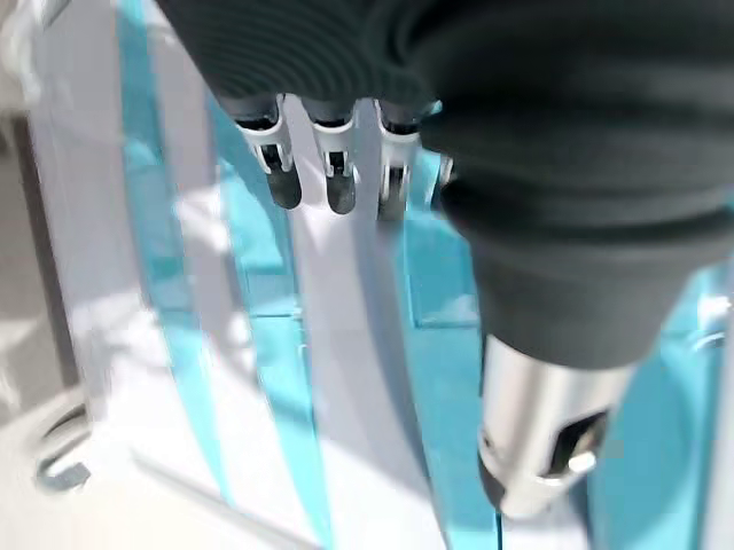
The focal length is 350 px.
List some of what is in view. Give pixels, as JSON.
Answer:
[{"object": "blue strip", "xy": [442, 287]}]

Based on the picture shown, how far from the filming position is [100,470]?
458 millimetres
